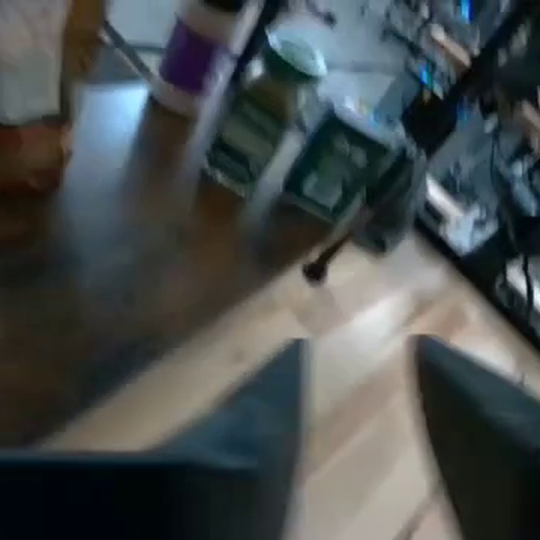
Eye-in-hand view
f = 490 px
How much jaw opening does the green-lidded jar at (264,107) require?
4.7 cm
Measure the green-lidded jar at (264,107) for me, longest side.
12.5 cm
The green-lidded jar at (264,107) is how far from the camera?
37.7 cm
